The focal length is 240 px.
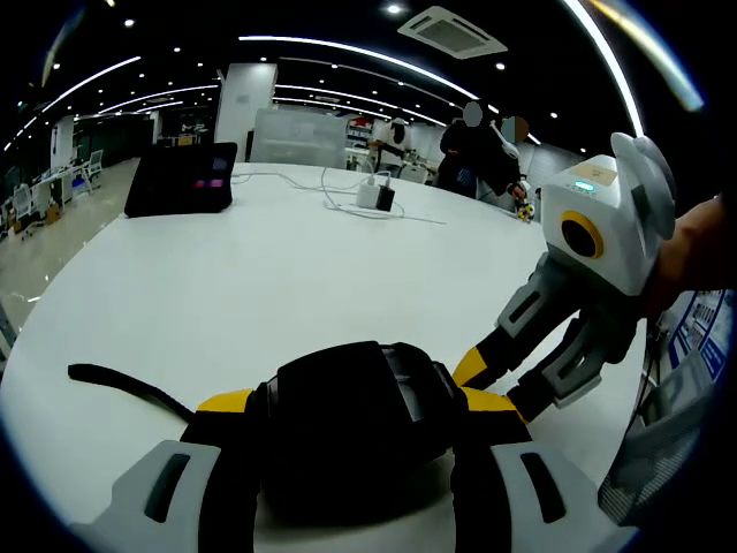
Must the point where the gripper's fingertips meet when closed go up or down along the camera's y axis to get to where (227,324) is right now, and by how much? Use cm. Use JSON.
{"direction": "up", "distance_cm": 2.2}

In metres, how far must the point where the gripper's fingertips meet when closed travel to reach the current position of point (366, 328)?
0.10

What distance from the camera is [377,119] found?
5.13m

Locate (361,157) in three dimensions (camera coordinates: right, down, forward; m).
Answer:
(-0.049, -1.810, 3.265)

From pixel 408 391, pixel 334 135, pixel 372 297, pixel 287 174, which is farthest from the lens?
pixel 334 135

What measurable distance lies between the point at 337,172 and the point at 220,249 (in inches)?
30.20

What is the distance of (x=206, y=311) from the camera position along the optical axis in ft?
0.59

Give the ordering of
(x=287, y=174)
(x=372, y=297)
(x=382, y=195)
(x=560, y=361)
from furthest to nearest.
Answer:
1. (x=287, y=174)
2. (x=382, y=195)
3. (x=372, y=297)
4. (x=560, y=361)

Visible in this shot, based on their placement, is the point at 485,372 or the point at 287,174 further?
the point at 287,174

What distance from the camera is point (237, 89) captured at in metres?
2.93

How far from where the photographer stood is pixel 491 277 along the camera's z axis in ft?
1.22

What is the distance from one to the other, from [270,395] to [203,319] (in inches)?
5.26

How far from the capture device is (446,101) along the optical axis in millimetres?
4272

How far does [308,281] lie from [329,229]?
154 mm

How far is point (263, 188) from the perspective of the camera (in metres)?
0.53

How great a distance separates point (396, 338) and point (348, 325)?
1.74 inches

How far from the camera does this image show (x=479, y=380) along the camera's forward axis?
13.8cm

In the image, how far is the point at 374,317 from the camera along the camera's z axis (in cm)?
22.9

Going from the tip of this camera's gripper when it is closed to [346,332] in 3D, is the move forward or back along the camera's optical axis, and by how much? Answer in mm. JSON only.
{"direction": "forward", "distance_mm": 89}

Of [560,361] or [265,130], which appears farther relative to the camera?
[265,130]

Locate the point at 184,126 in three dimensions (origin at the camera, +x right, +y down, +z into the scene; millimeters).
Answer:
(-3589, -3088, 3129)

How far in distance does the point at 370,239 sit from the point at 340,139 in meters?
0.91

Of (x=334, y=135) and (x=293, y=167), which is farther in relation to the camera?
(x=334, y=135)

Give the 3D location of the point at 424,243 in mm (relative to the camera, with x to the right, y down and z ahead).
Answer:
(107, -66, 424)

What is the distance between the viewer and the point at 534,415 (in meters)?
0.10

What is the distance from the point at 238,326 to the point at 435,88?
18.602 ft

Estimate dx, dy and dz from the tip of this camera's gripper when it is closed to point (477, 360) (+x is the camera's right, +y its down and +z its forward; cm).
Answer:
(7.2, -0.6, 2.9)
